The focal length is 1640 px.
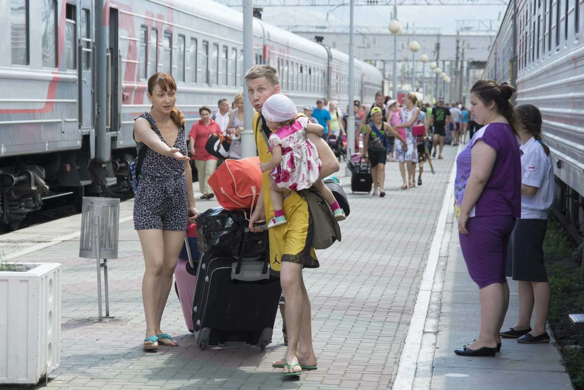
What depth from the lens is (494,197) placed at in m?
10.4

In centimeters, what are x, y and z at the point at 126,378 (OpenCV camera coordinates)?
(-98, 108, 972)

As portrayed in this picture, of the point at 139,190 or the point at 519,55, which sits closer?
the point at 139,190

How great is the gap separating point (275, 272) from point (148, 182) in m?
1.46

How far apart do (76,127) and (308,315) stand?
556 inches

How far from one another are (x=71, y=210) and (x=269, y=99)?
1686 centimetres

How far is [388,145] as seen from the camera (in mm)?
30651

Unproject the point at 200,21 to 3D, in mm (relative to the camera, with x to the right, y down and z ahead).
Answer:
(-1964, -3707, 35245)

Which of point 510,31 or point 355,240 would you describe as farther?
point 510,31

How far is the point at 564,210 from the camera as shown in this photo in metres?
21.2

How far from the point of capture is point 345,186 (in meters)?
35.8

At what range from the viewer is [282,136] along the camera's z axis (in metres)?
9.70

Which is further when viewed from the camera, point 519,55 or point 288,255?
point 519,55

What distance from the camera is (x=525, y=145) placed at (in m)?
11.6

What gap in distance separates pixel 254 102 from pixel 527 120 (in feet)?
7.82

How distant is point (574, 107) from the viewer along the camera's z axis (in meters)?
14.7

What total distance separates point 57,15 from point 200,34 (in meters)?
13.1

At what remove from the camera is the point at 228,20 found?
39041 millimetres

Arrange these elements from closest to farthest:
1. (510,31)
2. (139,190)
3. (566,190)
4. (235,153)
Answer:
(139,190) → (566,190) → (235,153) → (510,31)

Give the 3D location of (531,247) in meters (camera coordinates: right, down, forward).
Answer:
(1.65, 0.36, 11.34)

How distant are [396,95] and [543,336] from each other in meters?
58.6

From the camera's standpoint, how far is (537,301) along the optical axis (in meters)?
11.4

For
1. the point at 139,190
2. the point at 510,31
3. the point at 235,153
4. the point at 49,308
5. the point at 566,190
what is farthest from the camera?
the point at 510,31
